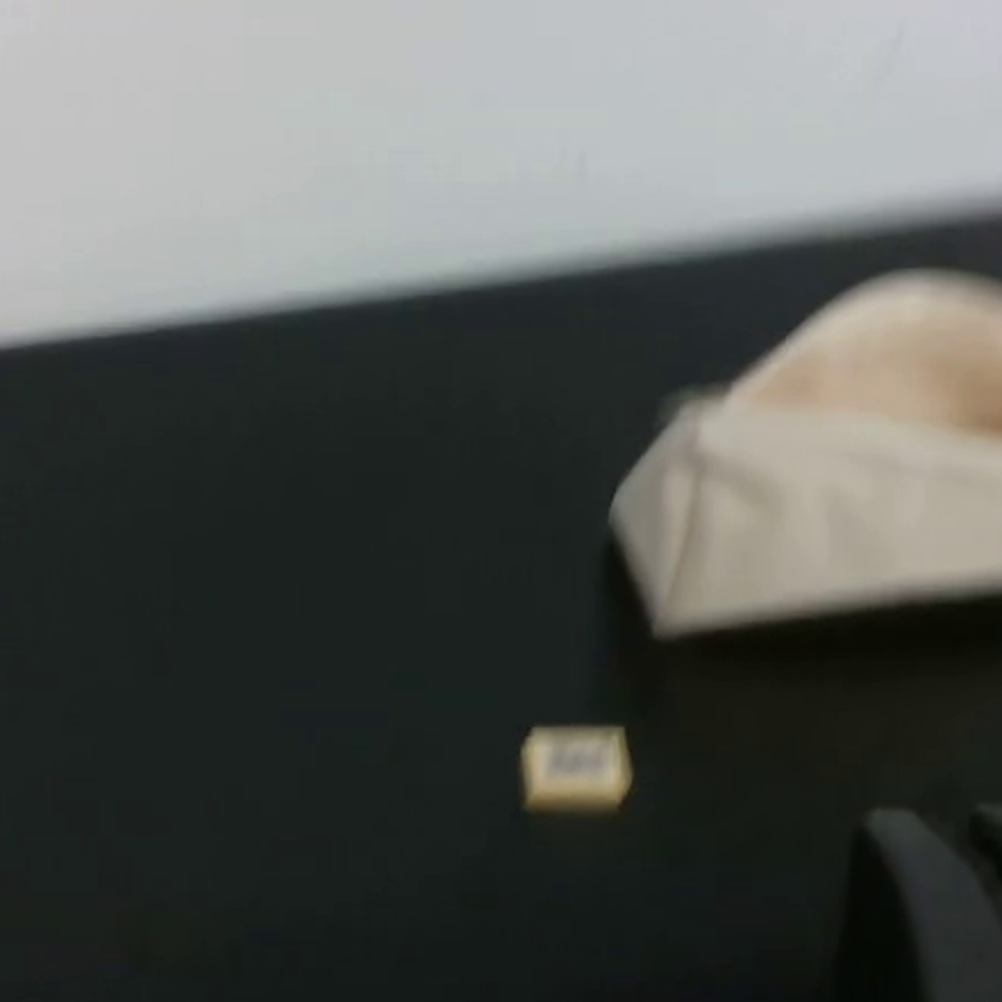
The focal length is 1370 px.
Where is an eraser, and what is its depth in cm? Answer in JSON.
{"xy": [573, 769], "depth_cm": 46.2}
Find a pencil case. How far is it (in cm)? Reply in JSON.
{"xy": [891, 489], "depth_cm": 45.5}
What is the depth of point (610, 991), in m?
0.41
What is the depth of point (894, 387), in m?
0.51
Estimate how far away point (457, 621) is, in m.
0.50
